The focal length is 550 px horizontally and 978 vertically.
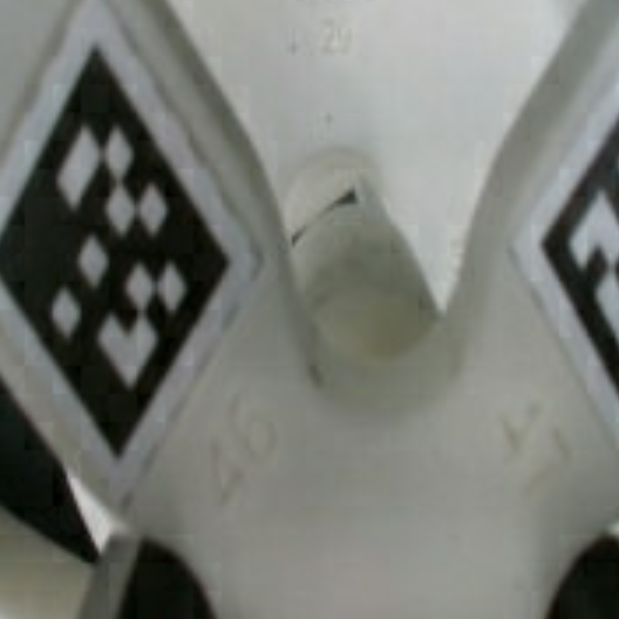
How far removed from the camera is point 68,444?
7.0 centimetres

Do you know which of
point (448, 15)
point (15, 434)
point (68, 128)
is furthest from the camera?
point (15, 434)

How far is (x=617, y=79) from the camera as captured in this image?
0.191 feet

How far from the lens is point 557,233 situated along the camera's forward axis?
0.202 ft

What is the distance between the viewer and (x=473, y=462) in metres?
0.069

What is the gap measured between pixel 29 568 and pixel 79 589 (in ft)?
0.057

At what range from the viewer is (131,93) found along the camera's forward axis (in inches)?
2.39

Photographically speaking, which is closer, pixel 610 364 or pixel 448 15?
pixel 610 364

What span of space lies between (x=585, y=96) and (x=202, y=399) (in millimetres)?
48

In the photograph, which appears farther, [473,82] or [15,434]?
[15,434]

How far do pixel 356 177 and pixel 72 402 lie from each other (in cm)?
12.5

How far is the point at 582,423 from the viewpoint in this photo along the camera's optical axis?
0.067m

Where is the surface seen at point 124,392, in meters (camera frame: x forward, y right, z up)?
(0.068, -0.022, -0.006)

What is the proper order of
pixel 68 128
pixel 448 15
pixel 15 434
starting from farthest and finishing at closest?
pixel 15 434 > pixel 448 15 > pixel 68 128

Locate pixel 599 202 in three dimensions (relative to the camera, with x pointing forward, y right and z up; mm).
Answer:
(61, 33, 7)

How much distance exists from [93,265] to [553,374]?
54 mm

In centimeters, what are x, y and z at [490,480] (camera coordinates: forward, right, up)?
(7.0, 2.3, -1.2)

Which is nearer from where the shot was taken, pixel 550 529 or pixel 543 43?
pixel 550 529

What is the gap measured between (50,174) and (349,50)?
13.7 centimetres

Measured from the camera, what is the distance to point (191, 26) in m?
0.185

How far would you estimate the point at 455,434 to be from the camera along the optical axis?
68 mm

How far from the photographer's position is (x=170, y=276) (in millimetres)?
65
